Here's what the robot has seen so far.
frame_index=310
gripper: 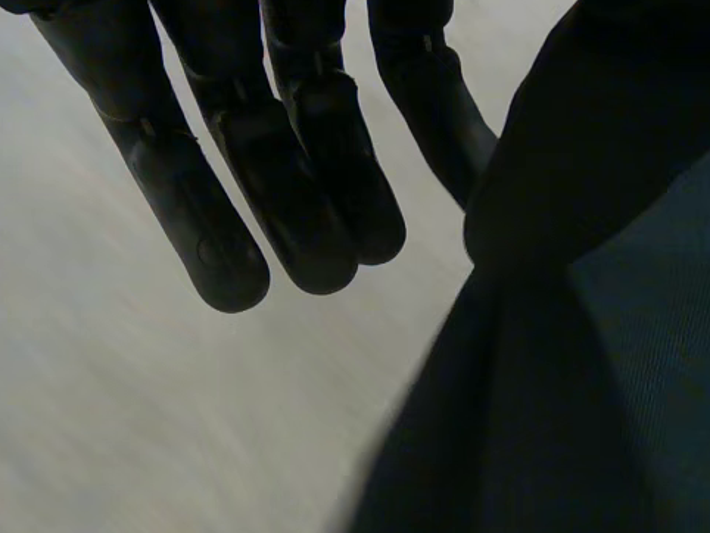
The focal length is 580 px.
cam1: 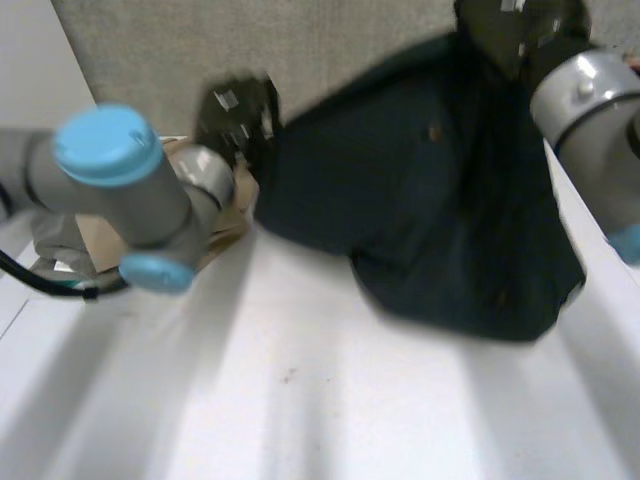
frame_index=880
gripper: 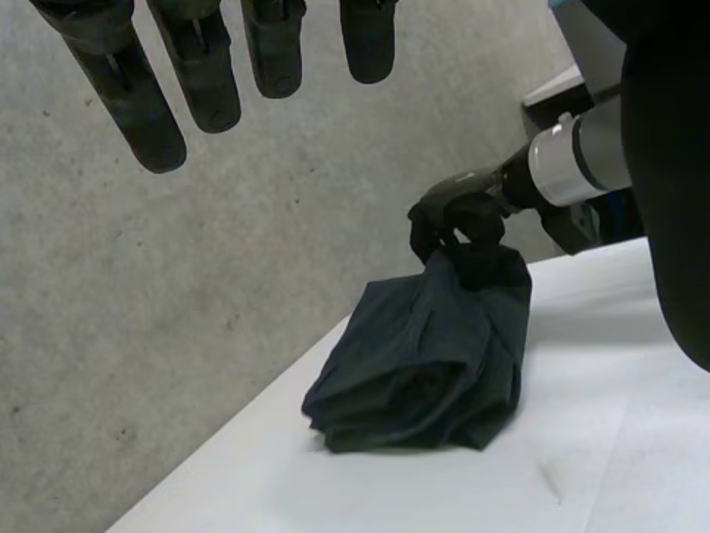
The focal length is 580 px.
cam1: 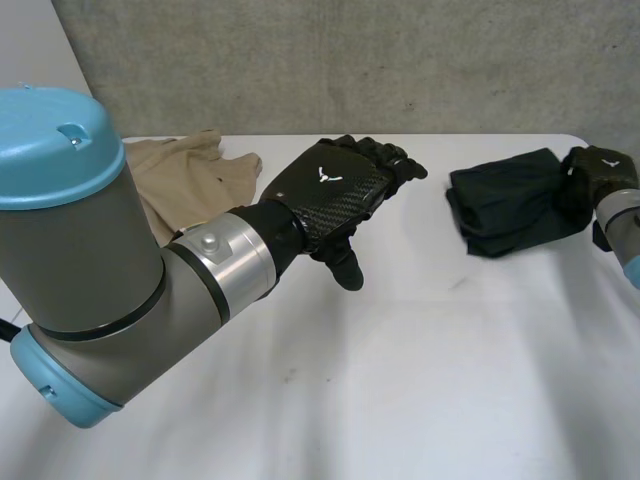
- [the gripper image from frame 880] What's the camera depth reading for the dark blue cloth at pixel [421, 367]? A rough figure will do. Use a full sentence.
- The dark blue cloth at pixel [421, 367] sits 47 cm from the camera.
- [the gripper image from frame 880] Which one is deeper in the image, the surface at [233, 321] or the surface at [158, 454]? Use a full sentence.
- Given the surface at [158, 454] and the surface at [233, 321], the farther one from the lens is the surface at [233, 321].
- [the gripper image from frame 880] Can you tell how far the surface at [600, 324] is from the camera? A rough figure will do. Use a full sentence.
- The surface at [600, 324] has a depth from the camera of 53 cm.
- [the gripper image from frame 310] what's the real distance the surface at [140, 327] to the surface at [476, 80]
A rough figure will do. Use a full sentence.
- The segment joining the surface at [140, 327] and the surface at [476, 80] has a length of 45 cm.
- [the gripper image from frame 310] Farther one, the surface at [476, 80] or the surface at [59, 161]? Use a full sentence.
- Of the surface at [476, 80] and the surface at [59, 161], the one farther from the camera is the surface at [476, 80].
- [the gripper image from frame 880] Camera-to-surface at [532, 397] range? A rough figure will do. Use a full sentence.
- The surface at [532, 397] lies at roughly 48 cm from the camera.
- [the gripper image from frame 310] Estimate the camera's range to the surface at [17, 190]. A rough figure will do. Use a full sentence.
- Along the camera's viewing axis, the surface at [17, 190] is 51 cm out.
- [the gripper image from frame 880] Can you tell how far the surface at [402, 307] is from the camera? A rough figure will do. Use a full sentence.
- The distance between the camera and the surface at [402, 307] comes out to 53 cm.
